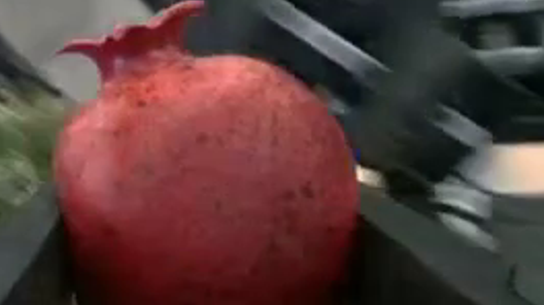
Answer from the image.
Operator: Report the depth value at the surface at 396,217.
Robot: 3.7 in from the camera.
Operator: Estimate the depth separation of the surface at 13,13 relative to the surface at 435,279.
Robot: The surface at 13,13 sits 155.3 in further back.
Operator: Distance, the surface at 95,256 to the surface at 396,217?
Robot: That's roughly 1.6 in.
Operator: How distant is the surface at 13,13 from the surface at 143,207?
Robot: Just about 171.9 in.
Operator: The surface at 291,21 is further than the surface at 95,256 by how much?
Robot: Just about 7.9 in.
